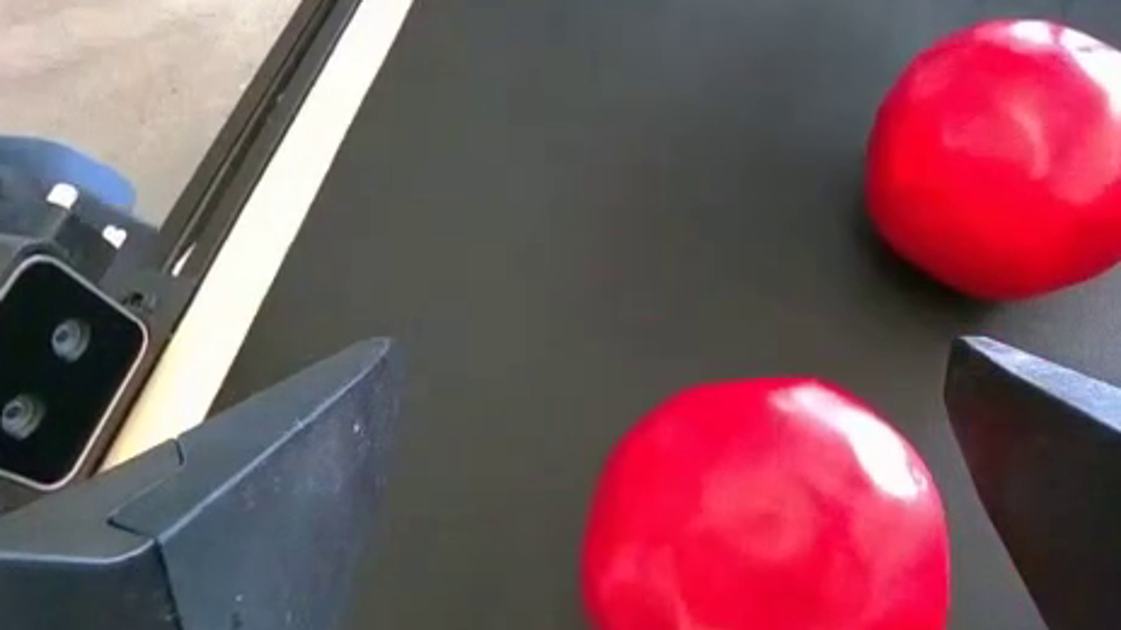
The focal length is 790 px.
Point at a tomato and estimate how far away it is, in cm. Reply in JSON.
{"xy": [768, 529], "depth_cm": 13.0}
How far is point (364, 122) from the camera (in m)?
0.253
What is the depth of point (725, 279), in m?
0.222
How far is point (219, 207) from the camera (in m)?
0.237
